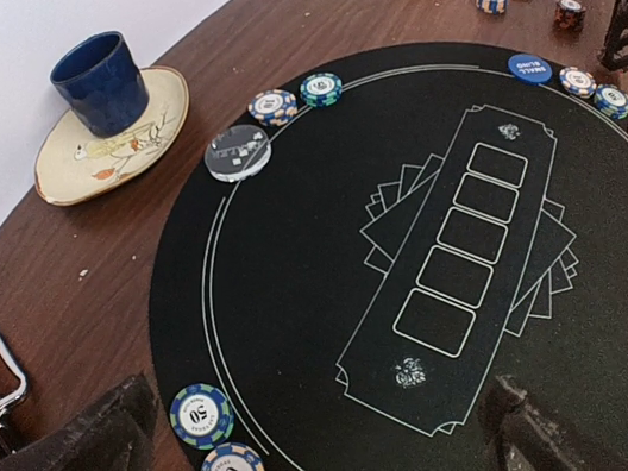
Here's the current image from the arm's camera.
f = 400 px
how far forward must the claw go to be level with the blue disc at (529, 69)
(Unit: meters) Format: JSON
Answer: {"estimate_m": 0.318}
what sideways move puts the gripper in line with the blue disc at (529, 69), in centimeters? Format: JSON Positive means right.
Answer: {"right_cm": 21.7}
